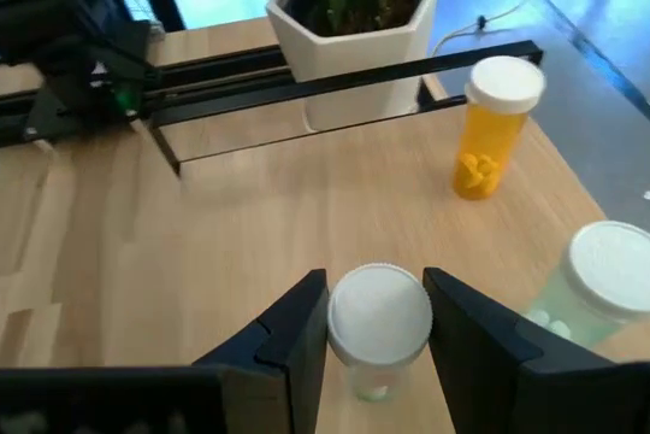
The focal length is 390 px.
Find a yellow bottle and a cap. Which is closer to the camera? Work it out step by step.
Yellow bottle: pixel (506, 86), depth ≈ 14.3 cm
Cap: pixel (622, 270), depth ≈ 9.5 cm
Comparison: 9.5 < 14.3
Closer to the camera: cap
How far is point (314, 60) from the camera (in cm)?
30.4
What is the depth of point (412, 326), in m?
0.093
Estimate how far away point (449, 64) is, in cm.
19.5
